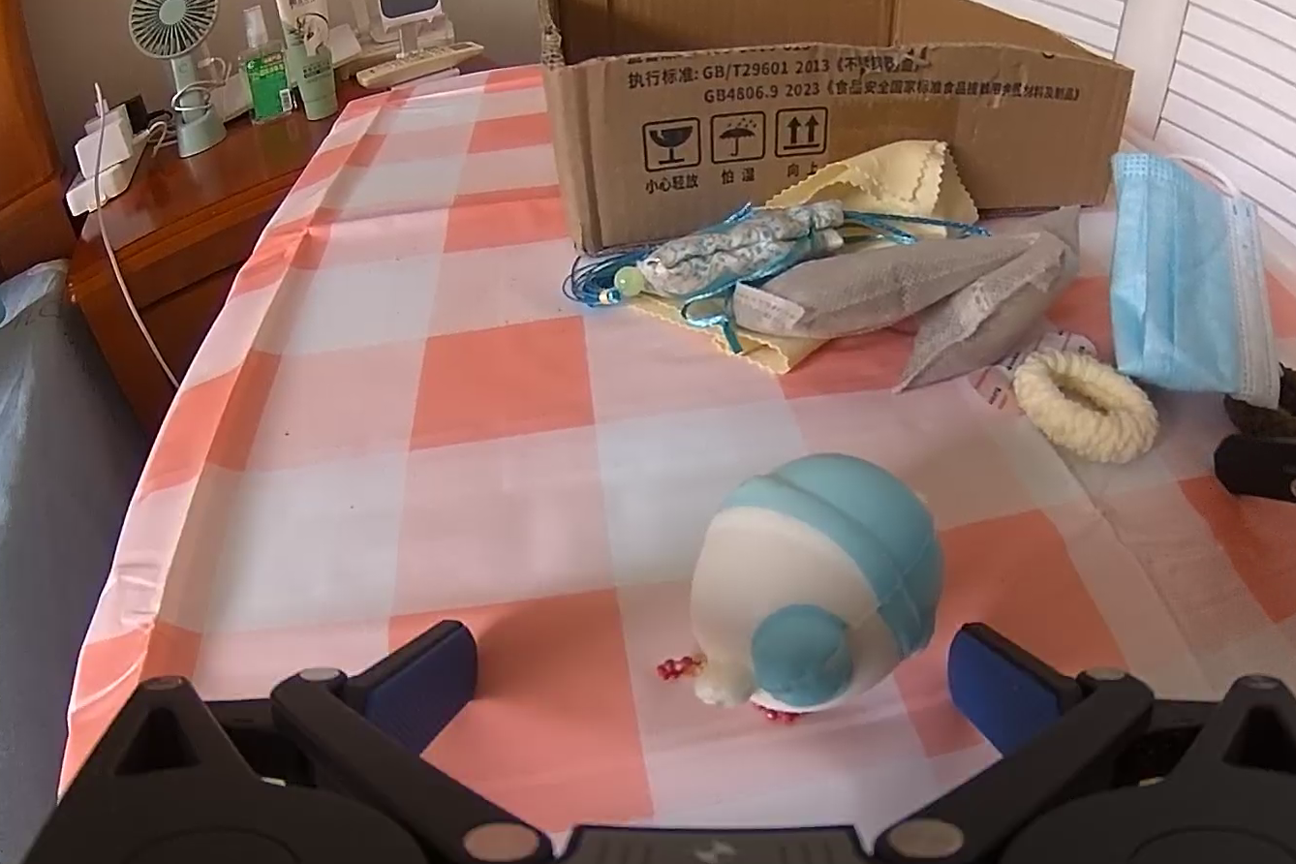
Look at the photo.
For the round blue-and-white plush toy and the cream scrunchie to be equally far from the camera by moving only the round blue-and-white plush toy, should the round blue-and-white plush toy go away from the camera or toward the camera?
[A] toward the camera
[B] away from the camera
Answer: B
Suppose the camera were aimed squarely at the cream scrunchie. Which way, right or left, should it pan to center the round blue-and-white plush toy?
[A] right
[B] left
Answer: B
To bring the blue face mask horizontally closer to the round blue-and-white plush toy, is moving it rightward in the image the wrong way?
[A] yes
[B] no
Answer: A
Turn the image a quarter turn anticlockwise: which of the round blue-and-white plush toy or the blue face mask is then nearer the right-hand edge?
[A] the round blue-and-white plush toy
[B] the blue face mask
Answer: A
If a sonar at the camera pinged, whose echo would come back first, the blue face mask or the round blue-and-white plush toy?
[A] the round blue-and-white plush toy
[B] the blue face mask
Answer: A
